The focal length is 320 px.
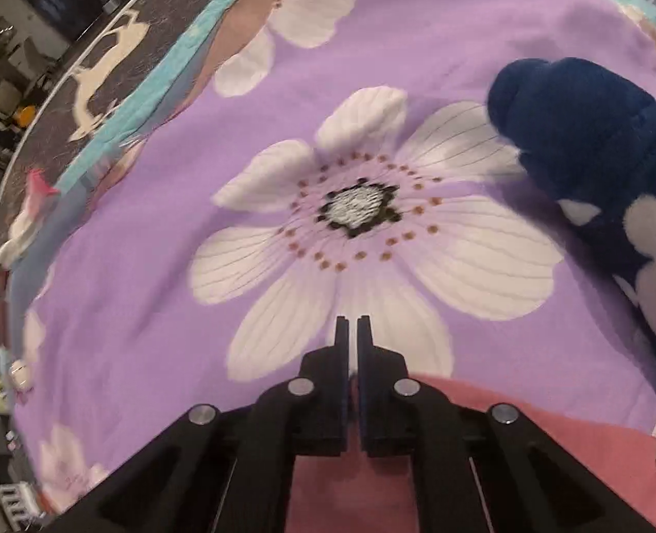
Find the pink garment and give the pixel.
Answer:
(350, 509)

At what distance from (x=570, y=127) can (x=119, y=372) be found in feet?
1.180

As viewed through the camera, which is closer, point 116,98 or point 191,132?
point 191,132

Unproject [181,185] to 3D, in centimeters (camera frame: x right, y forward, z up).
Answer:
(-13.2, 25.4, 7.0)

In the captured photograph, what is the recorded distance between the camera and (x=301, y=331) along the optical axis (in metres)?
0.179

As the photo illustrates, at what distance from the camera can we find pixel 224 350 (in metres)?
0.198

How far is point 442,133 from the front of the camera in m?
0.197

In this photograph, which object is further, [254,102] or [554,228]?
[254,102]

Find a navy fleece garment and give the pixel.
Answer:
[633,225]

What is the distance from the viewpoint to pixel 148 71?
319 mm

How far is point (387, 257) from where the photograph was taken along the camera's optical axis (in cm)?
17.9

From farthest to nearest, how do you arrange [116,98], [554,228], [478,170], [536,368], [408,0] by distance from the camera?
[116,98], [408,0], [478,170], [554,228], [536,368]

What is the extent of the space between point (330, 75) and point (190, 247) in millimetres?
185

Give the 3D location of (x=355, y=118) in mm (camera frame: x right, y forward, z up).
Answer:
(19, 212, 107)

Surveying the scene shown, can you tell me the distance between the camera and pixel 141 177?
0.275 meters

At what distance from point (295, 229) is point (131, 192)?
0.646ft

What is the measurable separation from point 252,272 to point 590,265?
0.215 m

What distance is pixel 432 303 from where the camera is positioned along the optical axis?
159 mm

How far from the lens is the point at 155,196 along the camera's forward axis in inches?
10.32
